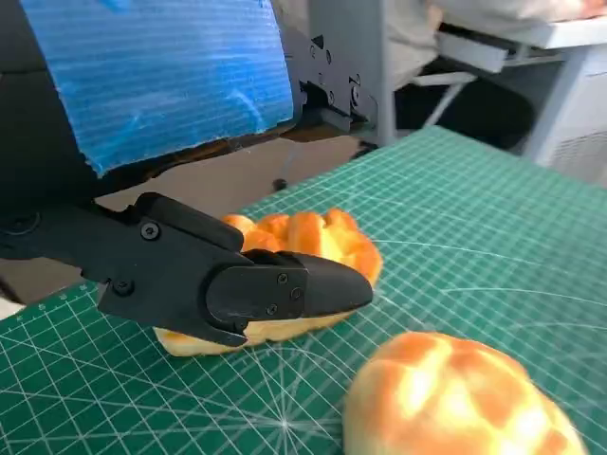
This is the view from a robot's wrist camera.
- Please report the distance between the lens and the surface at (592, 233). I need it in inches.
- About 9.9 in.
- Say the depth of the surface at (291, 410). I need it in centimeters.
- 14.6 cm.
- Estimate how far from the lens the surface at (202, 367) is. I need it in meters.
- It's roughly 0.158 m from the lens.
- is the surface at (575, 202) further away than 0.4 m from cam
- no
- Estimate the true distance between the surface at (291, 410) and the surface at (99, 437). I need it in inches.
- Around 2.8 in.
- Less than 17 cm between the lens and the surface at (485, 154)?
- no
